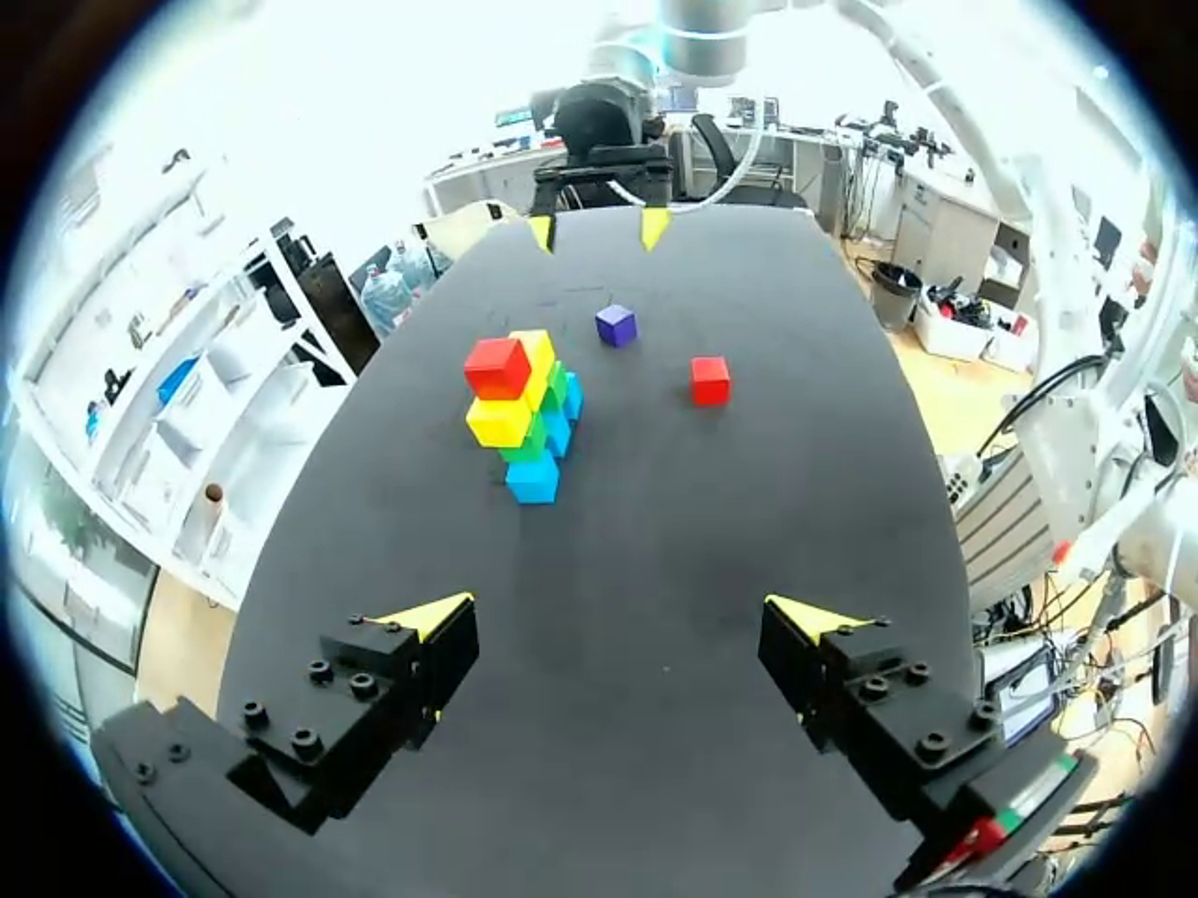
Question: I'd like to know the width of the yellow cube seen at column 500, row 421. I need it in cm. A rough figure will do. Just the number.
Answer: 4

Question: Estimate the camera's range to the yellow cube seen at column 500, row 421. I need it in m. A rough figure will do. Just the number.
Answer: 0.24

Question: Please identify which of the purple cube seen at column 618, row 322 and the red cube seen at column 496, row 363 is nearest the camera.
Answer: red cube

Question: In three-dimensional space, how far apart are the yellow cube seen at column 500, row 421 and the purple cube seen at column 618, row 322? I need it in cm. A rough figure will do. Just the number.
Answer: 20

